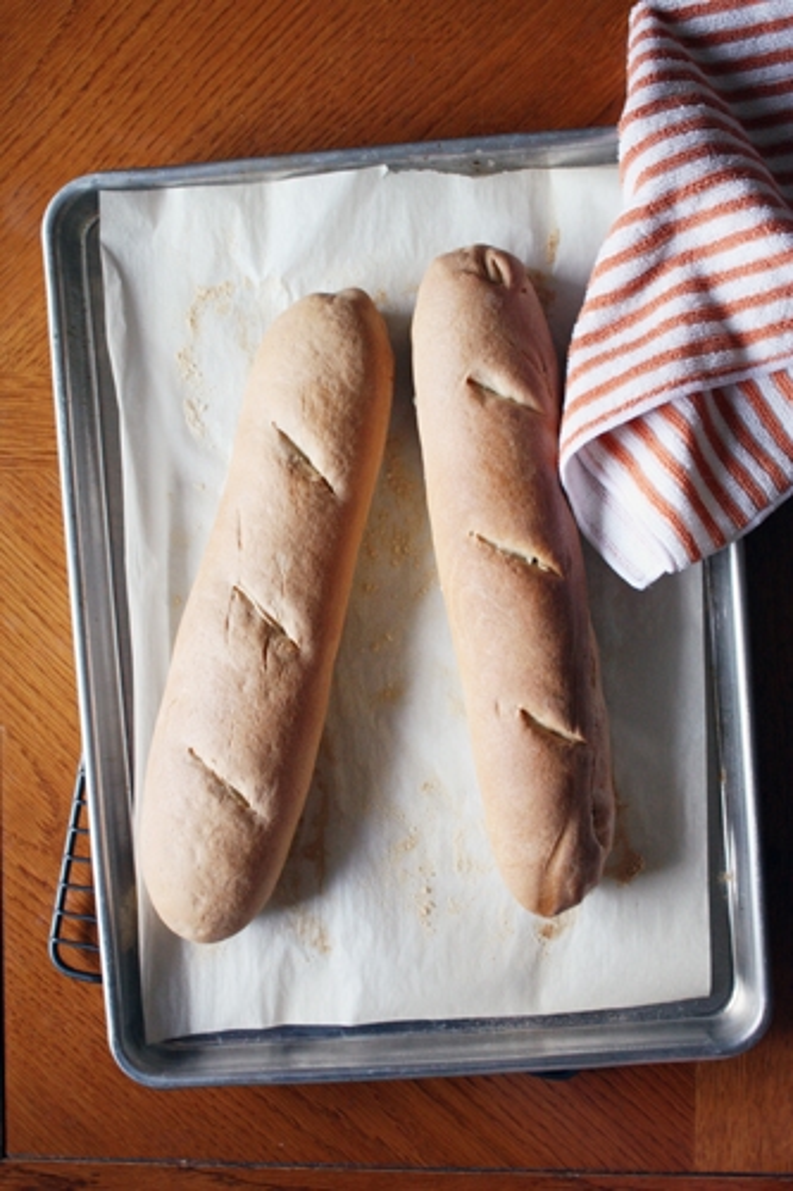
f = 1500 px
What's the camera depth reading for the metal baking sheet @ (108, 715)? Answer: 766 mm
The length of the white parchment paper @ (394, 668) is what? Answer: 432 mm
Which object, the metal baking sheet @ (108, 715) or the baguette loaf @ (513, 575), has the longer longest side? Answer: The metal baking sheet
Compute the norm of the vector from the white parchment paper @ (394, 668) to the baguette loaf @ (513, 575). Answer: 88 mm
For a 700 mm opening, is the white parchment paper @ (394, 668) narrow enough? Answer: Yes
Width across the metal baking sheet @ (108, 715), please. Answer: 358 mm
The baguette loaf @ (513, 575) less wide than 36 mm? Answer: No
